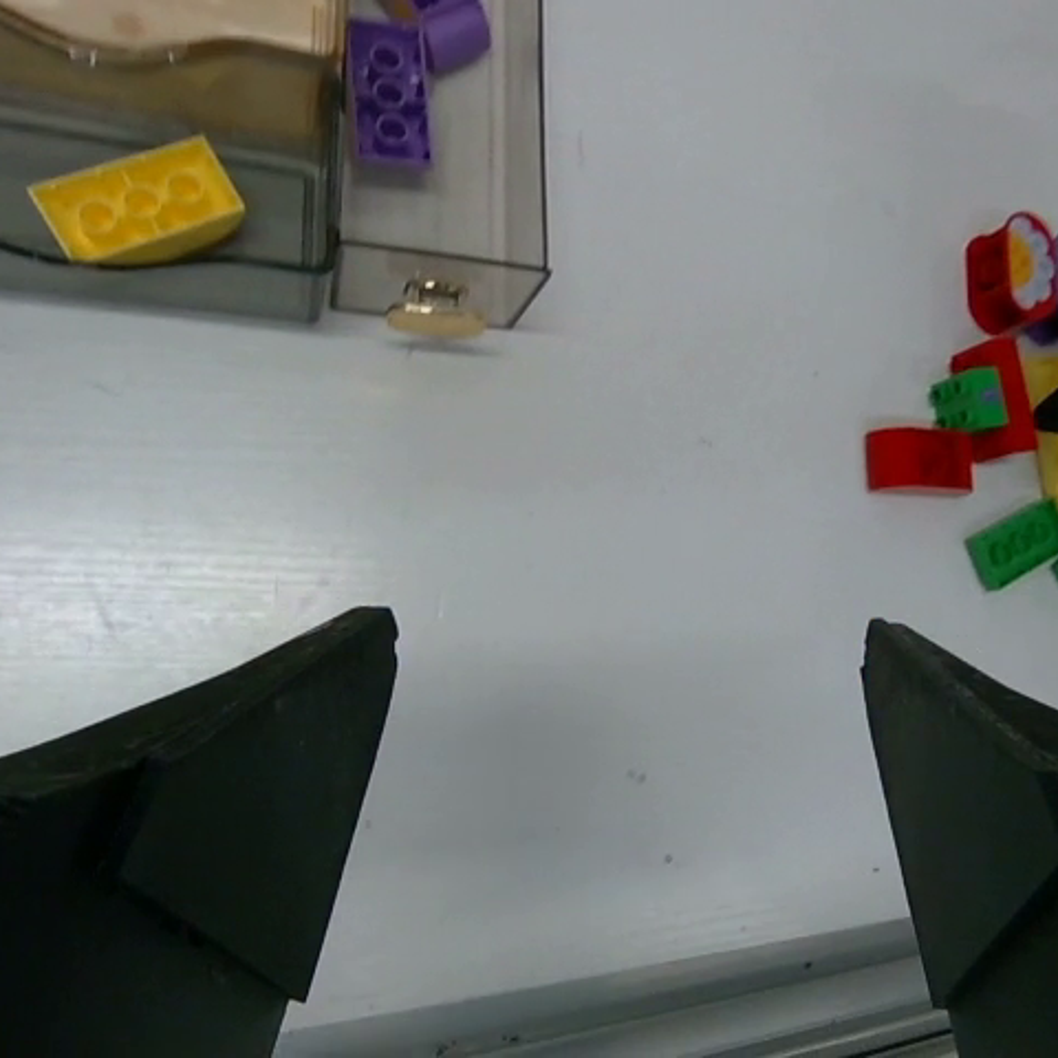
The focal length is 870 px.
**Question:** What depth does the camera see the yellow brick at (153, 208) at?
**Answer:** It's roughly 32.0 centimetres from the lens.

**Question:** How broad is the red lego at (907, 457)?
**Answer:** I'd say 3.2 centimetres.

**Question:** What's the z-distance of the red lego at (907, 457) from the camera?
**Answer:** 44.3 centimetres from the camera.

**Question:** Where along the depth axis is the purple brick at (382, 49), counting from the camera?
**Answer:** 36.1 centimetres from the camera.

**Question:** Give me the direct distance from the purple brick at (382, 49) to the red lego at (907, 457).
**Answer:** Looks like 30.5 centimetres.

